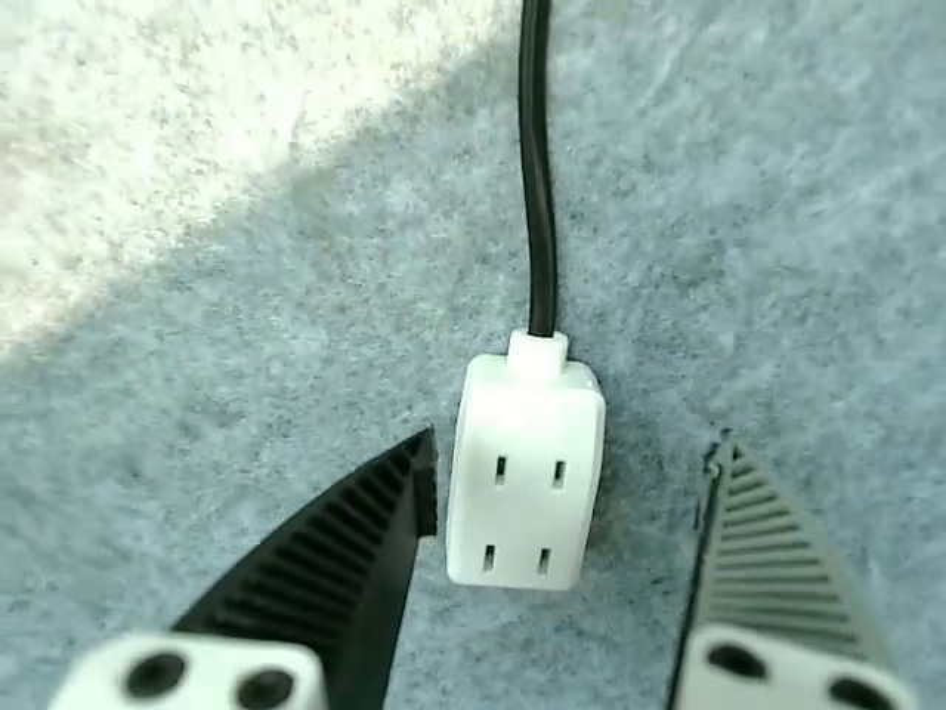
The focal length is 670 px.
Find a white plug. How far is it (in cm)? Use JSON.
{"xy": [529, 428], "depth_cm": 12.7}
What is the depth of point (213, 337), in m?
0.14
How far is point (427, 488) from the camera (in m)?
0.12
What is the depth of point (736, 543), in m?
0.09
